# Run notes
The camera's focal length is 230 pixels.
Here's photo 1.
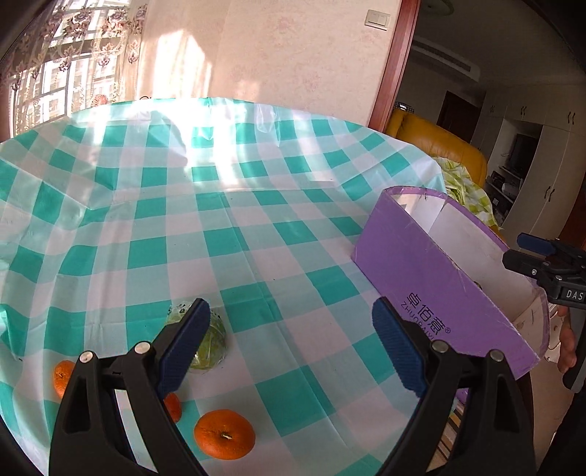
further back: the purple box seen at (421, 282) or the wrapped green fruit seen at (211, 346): the purple box
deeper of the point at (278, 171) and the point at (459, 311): the point at (278, 171)
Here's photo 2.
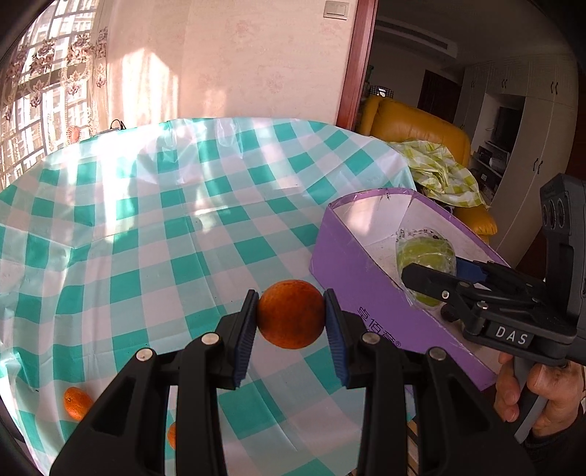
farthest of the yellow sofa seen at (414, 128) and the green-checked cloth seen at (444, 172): the yellow sofa
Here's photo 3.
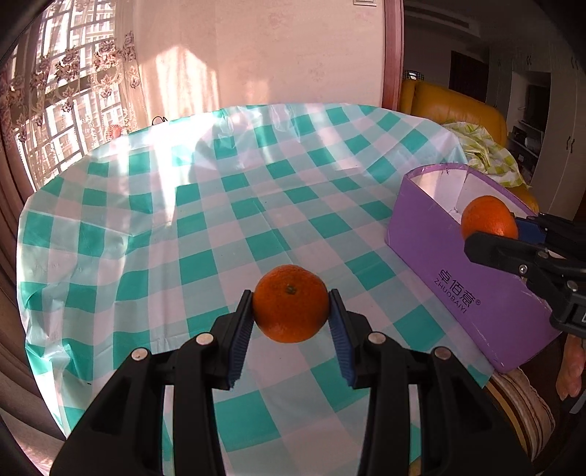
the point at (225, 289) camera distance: 28.6 centimetres
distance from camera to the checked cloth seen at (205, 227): 38.6 centimetres
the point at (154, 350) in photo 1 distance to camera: 6.4 centimetres
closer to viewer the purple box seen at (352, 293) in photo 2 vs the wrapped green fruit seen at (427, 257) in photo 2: the wrapped green fruit
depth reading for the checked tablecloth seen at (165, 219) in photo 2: 40.7 centimetres
